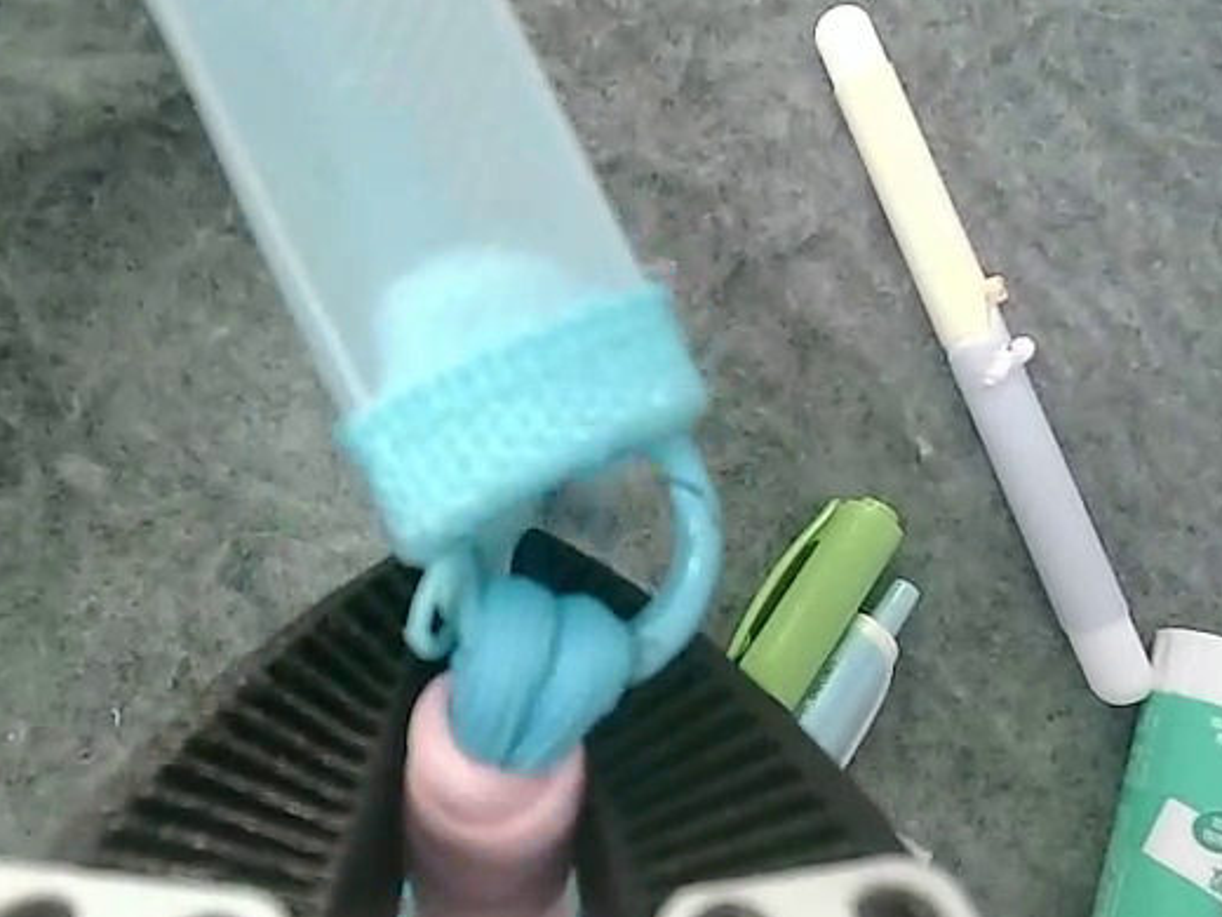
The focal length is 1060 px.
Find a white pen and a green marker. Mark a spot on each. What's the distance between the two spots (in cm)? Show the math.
White pen: at (988, 358), depth ≈ 20.1 cm
Green marker: at (821, 581), depth ≈ 18.7 cm
Offset in the image plane ≈ 5.3 cm
Depth offset = 20.1 - 18.7 = 1.4 cm
Distance = √(offset in the image plane² + depth offset²) = √(5.3² + 1.4²) = 5.5 cm
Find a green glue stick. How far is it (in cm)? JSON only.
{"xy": [1197, 746], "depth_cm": 18.3}
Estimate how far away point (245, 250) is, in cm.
19.4
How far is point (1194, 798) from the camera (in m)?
0.180
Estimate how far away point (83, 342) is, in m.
0.187
